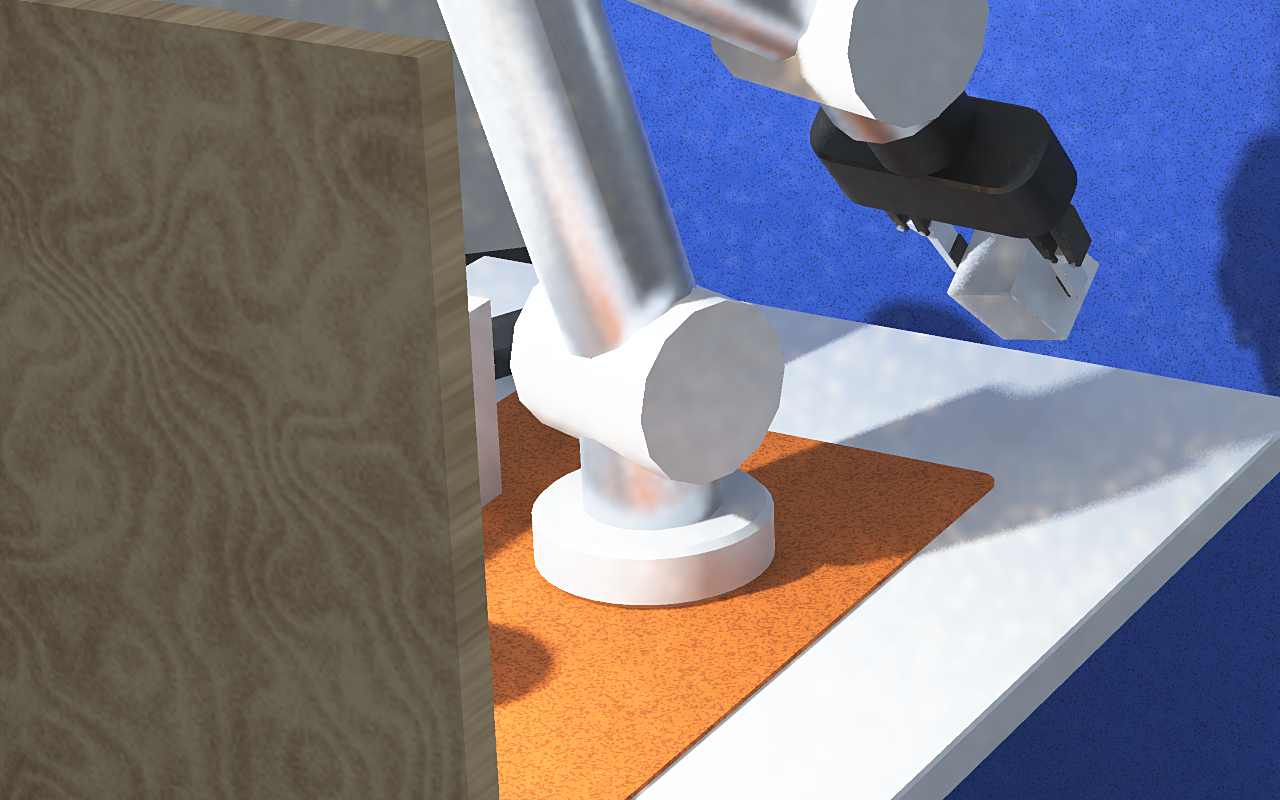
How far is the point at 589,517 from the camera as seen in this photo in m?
1.824

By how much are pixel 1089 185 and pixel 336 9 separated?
269.4 centimetres

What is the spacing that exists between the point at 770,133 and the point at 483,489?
50.1cm

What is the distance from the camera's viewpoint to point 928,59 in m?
1.734

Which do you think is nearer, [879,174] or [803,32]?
[803,32]

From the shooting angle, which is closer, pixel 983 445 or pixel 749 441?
pixel 749 441

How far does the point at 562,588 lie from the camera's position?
71.38 inches

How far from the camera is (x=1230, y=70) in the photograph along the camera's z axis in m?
2.130

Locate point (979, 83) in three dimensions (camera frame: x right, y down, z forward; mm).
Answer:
(225, -210, 2229)

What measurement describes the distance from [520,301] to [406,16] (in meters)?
2.618

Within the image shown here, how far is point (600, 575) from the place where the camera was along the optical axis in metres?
1.792

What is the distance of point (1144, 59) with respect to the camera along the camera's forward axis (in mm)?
2159

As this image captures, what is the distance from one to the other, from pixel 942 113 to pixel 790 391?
314 mm

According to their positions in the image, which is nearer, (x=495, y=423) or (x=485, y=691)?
(x=485, y=691)

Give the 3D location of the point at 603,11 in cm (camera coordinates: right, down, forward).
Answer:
(-1.8, -19.5, 168.9)

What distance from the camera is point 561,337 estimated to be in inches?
70.31

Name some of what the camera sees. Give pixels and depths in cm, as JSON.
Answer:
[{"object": "cube", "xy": [1015, 289], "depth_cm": 195.3}]

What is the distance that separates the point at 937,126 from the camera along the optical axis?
1.813 metres
